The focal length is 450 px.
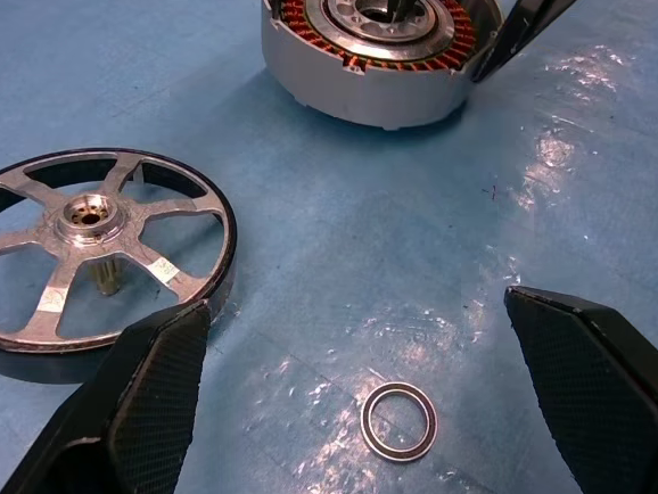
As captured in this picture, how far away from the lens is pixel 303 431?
0.125 metres

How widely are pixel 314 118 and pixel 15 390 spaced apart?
0.485 feet

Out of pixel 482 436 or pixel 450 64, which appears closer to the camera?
pixel 482 436

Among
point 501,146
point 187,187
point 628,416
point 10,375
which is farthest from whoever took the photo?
point 501,146

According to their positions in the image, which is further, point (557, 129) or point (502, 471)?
point (557, 129)

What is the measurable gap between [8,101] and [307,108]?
143mm

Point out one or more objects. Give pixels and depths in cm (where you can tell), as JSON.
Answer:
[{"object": "small ring", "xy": [400, 420]}, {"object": "spoked rotor", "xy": [83, 256], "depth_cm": 12.1}]

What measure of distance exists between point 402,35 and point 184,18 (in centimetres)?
13.4

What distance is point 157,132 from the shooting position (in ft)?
0.631

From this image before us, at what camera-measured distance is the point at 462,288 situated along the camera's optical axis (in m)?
0.148

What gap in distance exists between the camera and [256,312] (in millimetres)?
145

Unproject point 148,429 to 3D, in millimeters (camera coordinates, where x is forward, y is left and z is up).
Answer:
(69, 28, -29)

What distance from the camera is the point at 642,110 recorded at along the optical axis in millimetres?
194

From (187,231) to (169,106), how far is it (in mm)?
73

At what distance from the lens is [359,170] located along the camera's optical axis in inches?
7.00

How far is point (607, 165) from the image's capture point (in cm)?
17.7

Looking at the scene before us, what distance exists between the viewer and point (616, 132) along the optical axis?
0.187 metres

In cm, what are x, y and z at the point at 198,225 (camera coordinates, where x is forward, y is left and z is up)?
(16.4, 4.8, 0.7)
